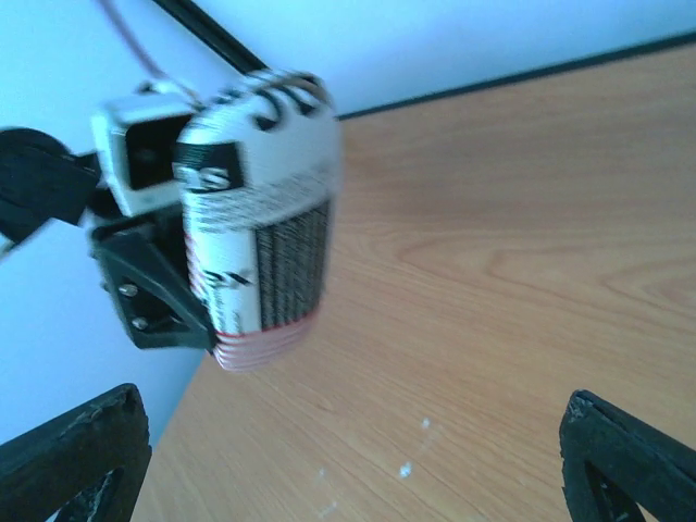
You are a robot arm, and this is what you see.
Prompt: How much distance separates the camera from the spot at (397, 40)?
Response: 50.7 centimetres

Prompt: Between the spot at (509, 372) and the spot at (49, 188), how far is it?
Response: 32.5 centimetres

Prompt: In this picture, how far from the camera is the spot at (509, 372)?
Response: 30.2 centimetres

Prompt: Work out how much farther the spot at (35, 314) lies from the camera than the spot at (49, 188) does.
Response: 33.4 centimetres

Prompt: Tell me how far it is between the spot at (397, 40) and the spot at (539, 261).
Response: 33.2 centimetres

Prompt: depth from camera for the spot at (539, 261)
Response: 32.5 centimetres

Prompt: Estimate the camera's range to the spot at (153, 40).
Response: 62.8 centimetres

